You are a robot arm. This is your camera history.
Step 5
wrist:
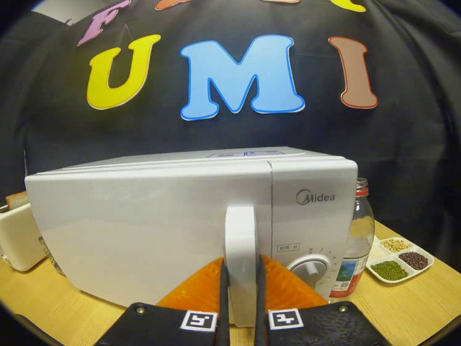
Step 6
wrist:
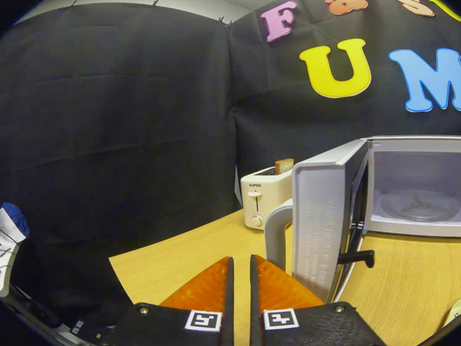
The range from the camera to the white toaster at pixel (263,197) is 464 mm.
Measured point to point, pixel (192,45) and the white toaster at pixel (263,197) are 943 mm apart.
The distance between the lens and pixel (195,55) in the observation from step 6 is 847 mm.
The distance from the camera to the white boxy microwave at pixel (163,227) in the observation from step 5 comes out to 137 mm.
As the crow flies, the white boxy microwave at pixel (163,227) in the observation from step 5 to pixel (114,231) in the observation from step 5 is 49 mm.
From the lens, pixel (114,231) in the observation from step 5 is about 142 mm away.
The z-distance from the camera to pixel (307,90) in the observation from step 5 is 470 mm.
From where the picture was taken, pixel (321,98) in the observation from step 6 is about 692 mm away.
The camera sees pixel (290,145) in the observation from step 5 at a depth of 500 mm.
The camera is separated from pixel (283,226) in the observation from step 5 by 131 mm.
